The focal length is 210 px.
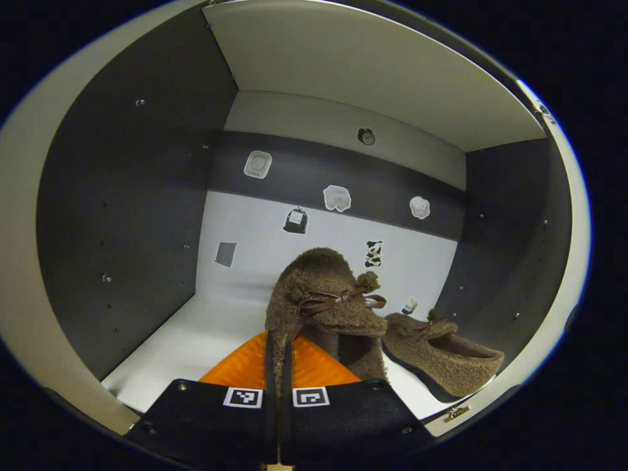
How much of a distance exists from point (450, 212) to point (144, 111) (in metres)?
0.472

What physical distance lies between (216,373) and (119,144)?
17.5 cm

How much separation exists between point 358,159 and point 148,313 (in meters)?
0.379

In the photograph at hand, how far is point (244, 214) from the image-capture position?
1.003ft

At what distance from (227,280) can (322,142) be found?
301 millimetres

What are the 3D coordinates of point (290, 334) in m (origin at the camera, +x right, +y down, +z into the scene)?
(-0.013, 0.074, 0.123)

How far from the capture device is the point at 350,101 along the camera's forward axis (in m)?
0.290

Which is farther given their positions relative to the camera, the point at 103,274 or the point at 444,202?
the point at 444,202

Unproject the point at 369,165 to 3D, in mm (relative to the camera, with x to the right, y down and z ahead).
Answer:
(93, -127, 314)

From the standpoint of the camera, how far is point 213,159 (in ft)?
0.919

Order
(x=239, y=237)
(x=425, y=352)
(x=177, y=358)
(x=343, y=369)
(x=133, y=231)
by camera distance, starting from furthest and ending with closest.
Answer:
(x=239, y=237), (x=425, y=352), (x=177, y=358), (x=133, y=231), (x=343, y=369)

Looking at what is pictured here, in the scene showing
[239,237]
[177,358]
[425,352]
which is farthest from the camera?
[239,237]

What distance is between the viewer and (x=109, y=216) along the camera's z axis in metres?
0.095

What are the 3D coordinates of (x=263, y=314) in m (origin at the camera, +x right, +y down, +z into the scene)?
(-0.081, 0.153, 0.322)

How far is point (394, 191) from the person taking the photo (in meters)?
0.326

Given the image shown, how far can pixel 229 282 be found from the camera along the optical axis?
32.6 cm

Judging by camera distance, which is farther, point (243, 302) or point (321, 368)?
point (243, 302)

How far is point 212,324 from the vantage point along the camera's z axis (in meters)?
0.249

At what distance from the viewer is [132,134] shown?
0.093 m

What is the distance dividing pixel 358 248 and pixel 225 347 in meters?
0.258

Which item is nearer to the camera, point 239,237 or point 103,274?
point 103,274

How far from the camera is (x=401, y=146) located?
1.034 feet

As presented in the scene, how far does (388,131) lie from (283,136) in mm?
183
